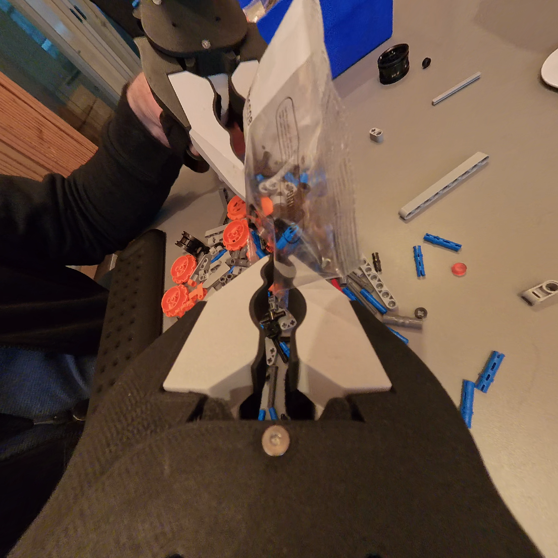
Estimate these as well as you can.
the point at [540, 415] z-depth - 11.7 cm
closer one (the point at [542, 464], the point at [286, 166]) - The point at [286, 166]
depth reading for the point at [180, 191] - 40.7 cm
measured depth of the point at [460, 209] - 17.4 cm
